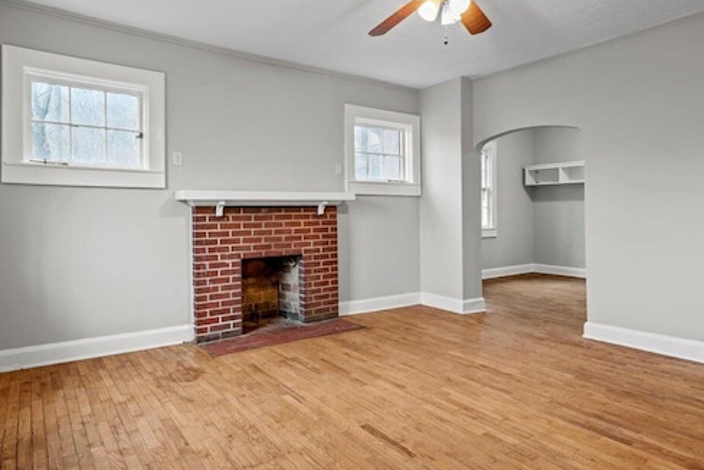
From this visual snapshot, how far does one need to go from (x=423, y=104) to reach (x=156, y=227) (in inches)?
136

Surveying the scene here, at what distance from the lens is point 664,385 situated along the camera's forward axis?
10.2 feet

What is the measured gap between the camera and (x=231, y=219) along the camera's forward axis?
3.95m

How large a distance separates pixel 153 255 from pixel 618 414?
3364 millimetres

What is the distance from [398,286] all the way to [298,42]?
2.92 m

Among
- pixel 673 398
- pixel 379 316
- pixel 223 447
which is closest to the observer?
pixel 223 447

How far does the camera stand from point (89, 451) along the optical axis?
6.77 ft

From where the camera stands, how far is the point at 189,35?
3594 mm

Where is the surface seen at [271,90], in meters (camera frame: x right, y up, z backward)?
(-0.80, 1.43, -4.27)

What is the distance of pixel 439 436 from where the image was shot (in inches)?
91.8

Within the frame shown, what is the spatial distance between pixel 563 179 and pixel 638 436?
6038 millimetres

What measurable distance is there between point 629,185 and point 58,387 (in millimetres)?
4570

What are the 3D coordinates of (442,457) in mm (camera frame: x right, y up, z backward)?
(403, -1006, -2131)

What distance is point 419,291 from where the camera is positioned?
18.2 ft

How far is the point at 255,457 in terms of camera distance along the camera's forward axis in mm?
2076

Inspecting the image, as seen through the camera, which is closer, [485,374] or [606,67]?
[485,374]

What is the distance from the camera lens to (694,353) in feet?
11.9

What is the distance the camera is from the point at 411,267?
5.45m

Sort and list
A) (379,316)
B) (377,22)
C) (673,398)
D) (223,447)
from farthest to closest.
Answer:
(379,316)
(377,22)
(673,398)
(223,447)

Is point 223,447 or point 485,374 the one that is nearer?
point 223,447

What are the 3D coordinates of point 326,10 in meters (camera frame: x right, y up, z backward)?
(-0.20, 1.67, -3.22)

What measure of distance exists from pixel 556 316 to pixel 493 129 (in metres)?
2.12

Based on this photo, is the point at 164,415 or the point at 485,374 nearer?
the point at 164,415
